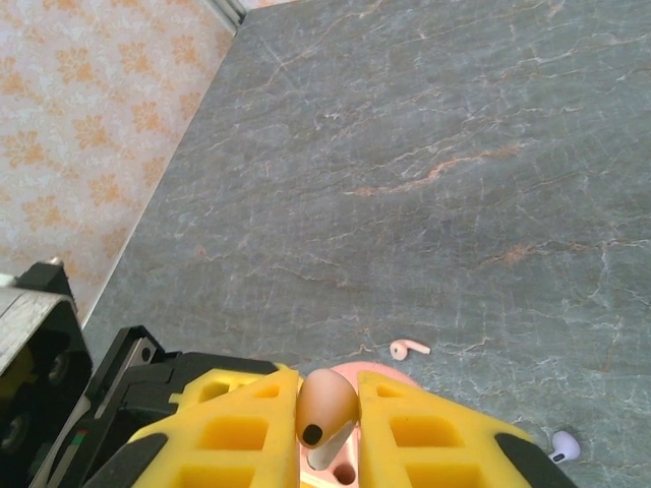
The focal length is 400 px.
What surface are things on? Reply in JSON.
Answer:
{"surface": "grey marble-patterned surface with pale and rusty veins"}
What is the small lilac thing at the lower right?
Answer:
It is an earbud.
What's the distance to the lilac earbud near (565,444) from the camera position? Tell me briefly.
Answer:
0.254 m.
From this vantage point, how far off is the spot at (425,71)? Tell me briefly.
Answer:
It's roughly 0.445 m from the lens.
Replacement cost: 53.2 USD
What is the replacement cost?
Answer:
The replacement cost is 53.2 USD.
How much farther than the spot at (18,371) is the spot at (589,446) from the camera? Tell me briefly.
Answer:
by 0.159 m
What's the range from the camera to the salmon-pink earbud near (326,399)? Tell me briefly.
Answer:
Depth: 0.079 m.
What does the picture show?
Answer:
A gripper with yellow fingers holds a peach-pink earbud above a pink case, with two more earbuds lying nearby.
